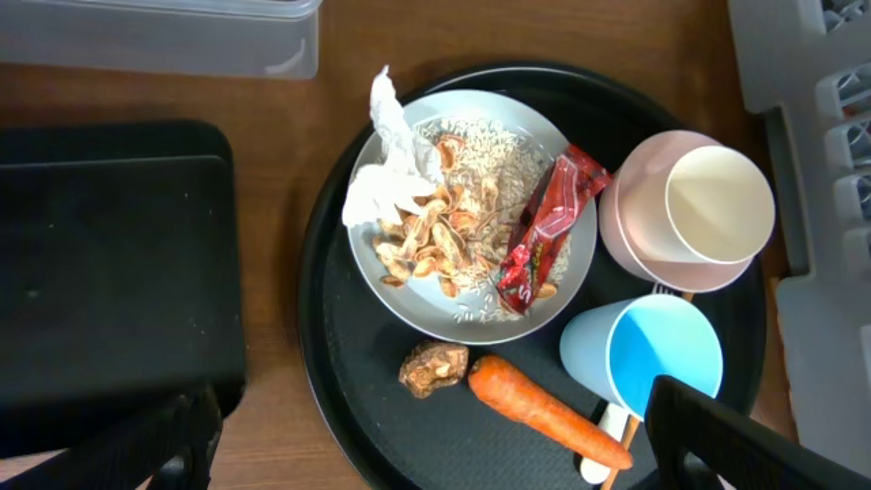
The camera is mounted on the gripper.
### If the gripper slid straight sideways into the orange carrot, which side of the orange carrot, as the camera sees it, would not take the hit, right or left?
right

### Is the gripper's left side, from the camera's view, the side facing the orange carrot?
no

